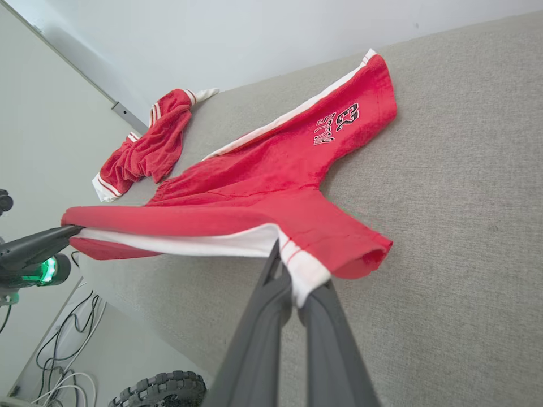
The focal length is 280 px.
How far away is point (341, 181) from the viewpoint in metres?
0.28

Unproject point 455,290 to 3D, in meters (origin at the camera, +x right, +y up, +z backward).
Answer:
(0.119, -0.057, -0.169)

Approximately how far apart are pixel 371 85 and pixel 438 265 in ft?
0.69

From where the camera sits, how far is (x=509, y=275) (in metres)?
0.16

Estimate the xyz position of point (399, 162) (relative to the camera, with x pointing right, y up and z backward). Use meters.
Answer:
(0.115, 0.037, -0.242)

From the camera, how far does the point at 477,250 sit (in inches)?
6.78

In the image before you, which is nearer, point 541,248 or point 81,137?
point 541,248

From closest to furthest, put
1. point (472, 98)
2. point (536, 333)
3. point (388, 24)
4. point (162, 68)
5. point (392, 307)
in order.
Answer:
point (536, 333)
point (392, 307)
point (472, 98)
point (388, 24)
point (162, 68)

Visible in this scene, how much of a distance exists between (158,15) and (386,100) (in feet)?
2.79

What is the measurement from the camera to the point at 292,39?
0.74 metres

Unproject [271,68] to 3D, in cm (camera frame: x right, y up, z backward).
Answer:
(-0.1, 41.5, -85.3)

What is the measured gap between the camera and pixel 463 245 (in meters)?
0.18

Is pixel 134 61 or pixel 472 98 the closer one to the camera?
pixel 472 98

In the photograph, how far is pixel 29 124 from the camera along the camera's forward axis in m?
0.97

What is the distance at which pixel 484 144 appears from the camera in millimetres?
203

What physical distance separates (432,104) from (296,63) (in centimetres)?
63.7

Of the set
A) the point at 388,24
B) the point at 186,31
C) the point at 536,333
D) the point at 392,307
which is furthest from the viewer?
the point at 186,31

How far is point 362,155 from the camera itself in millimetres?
275

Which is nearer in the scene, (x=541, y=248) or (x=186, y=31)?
(x=541, y=248)

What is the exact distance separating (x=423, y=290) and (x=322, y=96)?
0.24 meters

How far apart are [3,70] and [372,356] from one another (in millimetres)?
1273

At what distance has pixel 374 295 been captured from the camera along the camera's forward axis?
19.9 centimetres

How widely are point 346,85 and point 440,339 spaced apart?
262 millimetres
